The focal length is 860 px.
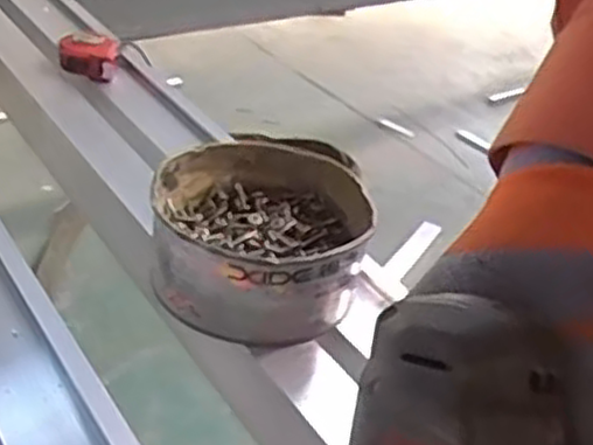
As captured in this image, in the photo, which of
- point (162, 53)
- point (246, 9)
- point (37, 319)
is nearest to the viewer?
point (37, 319)

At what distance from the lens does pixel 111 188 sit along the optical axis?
936 millimetres

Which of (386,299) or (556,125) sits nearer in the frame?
(556,125)

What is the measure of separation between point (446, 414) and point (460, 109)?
2.571 metres

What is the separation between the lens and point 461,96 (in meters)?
2.746

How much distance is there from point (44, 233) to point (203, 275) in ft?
3.948

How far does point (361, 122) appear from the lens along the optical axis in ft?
8.437

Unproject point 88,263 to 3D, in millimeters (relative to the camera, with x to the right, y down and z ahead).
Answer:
(-398, 78, 1616)

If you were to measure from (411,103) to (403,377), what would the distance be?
2.474 m

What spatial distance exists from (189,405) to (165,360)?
117 millimetres

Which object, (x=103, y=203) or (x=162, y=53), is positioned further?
(x=162, y=53)

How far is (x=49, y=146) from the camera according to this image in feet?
3.092

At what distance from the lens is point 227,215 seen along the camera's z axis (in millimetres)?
701

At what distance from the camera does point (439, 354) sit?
0.715ft

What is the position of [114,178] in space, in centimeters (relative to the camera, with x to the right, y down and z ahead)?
(-20.0, -4.9, 93.6)

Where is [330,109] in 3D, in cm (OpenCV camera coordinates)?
(10.2, -33.8, 258.5)

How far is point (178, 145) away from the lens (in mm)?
1020

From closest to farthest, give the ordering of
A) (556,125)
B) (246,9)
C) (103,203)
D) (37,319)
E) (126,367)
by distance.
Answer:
(556,125), (37,319), (103,203), (126,367), (246,9)

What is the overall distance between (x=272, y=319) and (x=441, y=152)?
5.950 ft

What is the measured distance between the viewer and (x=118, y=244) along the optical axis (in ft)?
3.068

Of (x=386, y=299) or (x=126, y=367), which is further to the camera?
(x=126, y=367)

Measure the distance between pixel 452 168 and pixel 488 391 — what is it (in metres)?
2.106

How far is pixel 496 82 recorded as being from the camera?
112.61 inches
